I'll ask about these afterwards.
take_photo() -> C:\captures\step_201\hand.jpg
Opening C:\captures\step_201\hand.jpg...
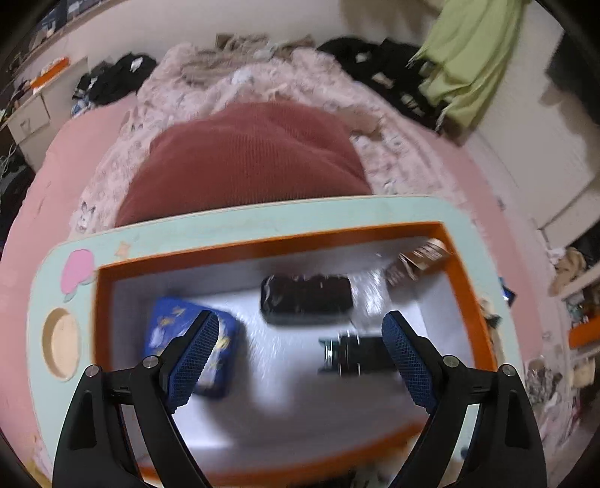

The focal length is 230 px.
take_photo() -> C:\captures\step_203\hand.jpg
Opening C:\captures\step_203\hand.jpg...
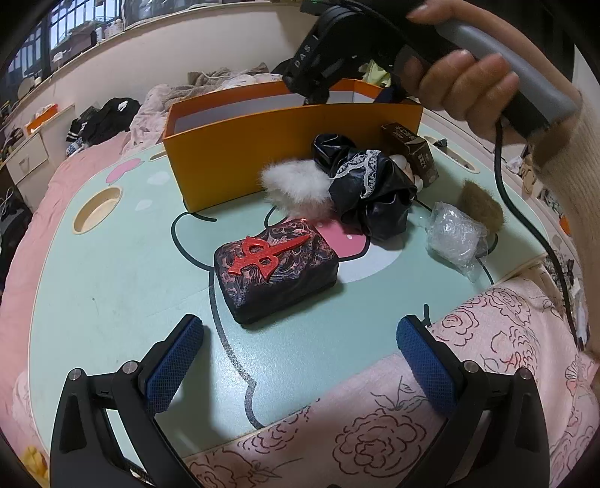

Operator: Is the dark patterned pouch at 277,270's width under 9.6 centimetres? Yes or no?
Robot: Yes
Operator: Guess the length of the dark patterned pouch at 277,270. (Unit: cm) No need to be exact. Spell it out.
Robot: Six centimetres
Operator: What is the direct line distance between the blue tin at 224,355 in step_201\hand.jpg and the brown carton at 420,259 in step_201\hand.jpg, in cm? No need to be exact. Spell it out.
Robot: Fifteen centimetres
